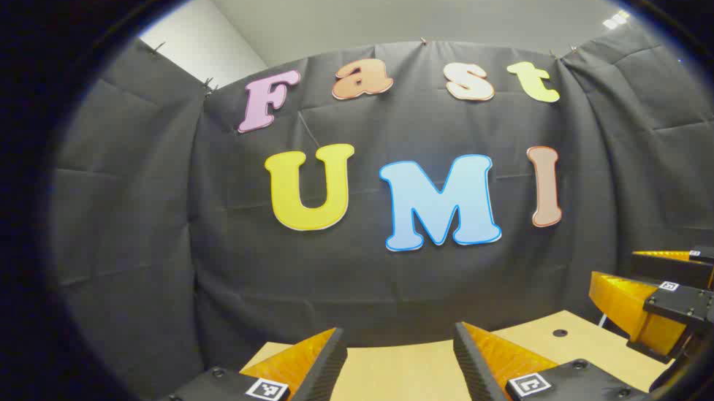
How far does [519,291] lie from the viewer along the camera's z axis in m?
0.687

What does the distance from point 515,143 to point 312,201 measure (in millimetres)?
867

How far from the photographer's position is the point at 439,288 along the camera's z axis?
2.489 ft

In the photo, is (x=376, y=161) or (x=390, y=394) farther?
(x=376, y=161)

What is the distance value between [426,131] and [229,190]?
2.954 feet

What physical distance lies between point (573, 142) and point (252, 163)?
1.462 m

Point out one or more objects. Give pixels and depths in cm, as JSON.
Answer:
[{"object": "counter", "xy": [382, 386], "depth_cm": 47.5}]

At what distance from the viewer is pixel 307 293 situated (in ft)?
2.794

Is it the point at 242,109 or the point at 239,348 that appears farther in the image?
the point at 242,109

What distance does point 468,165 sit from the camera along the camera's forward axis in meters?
0.797

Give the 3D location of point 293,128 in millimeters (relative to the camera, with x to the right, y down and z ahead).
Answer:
(-287, -361, 961)

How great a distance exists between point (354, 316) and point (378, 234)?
1.262ft

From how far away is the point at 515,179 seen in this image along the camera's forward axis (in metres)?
0.756

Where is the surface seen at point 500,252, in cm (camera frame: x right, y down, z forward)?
(53.3, 21.3, 73.1)

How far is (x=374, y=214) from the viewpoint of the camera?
0.853 meters

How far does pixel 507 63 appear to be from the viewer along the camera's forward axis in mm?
821

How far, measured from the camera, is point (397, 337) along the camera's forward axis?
0.760m

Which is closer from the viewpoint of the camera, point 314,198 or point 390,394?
point 390,394
